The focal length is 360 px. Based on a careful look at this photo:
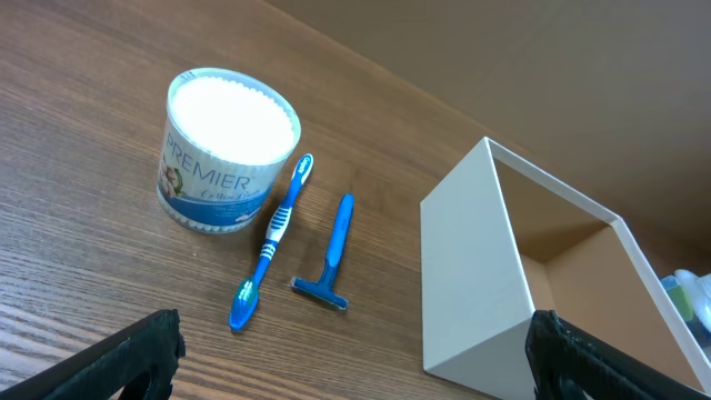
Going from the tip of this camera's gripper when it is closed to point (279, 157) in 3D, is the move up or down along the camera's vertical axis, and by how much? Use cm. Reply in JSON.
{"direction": "up", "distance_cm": 6.0}

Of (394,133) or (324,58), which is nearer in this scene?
(394,133)

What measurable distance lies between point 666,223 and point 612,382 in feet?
3.211

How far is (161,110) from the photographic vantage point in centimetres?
30.0

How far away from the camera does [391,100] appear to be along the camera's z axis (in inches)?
20.63

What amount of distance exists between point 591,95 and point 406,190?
0.430 meters

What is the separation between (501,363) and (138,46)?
40.6 centimetres

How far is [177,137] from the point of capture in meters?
0.197

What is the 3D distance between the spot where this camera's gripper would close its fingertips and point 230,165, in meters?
0.140

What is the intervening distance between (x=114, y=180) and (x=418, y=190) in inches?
11.32

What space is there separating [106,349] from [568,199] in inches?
15.84

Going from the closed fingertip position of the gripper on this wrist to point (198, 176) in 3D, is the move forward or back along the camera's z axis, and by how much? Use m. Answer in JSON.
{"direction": "forward", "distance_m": 0.114}

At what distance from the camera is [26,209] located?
205 millimetres

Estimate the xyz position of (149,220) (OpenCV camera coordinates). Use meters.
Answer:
(-0.136, 0.013, 0.236)

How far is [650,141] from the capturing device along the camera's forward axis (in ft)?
2.154

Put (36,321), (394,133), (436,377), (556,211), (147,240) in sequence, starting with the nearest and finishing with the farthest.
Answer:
(36,321) < (147,240) < (436,377) < (556,211) < (394,133)

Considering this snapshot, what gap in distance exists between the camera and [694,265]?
731mm

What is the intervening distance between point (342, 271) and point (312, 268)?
0.085 feet

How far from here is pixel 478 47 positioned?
560mm

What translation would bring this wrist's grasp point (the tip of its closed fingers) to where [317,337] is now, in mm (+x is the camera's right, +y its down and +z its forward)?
(-25, 58, 147)

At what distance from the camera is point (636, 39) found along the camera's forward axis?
538 millimetres

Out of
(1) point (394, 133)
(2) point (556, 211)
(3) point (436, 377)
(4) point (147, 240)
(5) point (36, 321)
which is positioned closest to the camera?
(5) point (36, 321)

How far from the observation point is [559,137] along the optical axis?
66.2 cm

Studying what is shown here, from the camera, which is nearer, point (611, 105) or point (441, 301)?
point (441, 301)

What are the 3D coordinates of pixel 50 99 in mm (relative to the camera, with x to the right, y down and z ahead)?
(-219, -73, 256)

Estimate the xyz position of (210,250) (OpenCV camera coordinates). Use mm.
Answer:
(-99, 34, 244)

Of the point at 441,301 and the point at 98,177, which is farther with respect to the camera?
the point at 441,301
